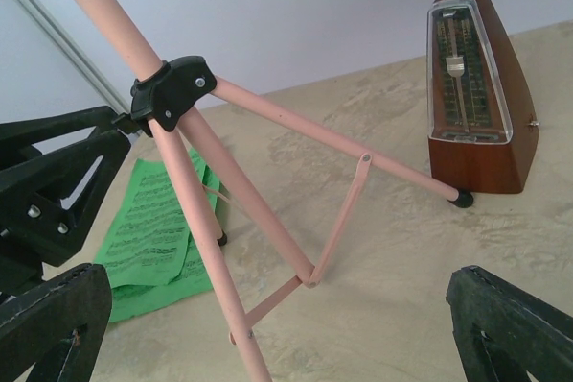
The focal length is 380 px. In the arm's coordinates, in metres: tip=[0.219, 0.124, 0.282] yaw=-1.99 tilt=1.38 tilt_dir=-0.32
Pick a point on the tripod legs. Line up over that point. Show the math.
Tripod legs: pixel (278, 232)
Spot straight below the gripper: below the image
Offset right in the image: about -0.073 m
Offset up in the image: about 0.155 m
Image right, in the arm's axes = (cos(yaw), sin(yaw)) = (cos(-1.99), sin(-1.99)) = (-0.407, -0.913)
Image up, in the arm's axes = (-sin(yaw), cos(yaw)) = (0.913, -0.407)
Move = offset right * image right + offset up * image up = -0.073 * (-0.407, -0.913) + 0.155 * (0.913, -0.407) = (0.171, 0.004) m
Target = tip + move = (0.219, 0.124) + (0.171, 0.004) = (0.390, 0.128) m
Distance to move = sqrt(0.171^2 + 0.004^2) = 0.171 m
Lined up before moving (within 0.02 m)? 0.171 >= 0.02, so no
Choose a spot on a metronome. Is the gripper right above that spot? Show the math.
Metronome: pixel (472, 91)
Spot straight below the gripper: below the image
Offset right in the image: about 0.123 m
Offset up in the image: about 0.255 m
Image right, in the arm's axes = (cos(yaw), sin(yaw)) = (cos(-1.99), sin(-1.99)) = (-0.407, -0.913)
Image up, in the arm's axes = (-sin(yaw), cos(yaw)) = (0.913, -0.407)
Move = offset right * image right + offset up * image up = 0.123 * (-0.407, -0.913) + 0.255 * (0.913, -0.407) = (0.183, -0.216) m
Target = tip + move = (0.219, 0.124) + (0.183, -0.216) = (0.402, -0.092) m
Distance to move = sqrt(0.183^2 + (-0.216)^2) = 0.283 m
Lined up (within 0.02 m)? 0.283 >= 0.02, so no
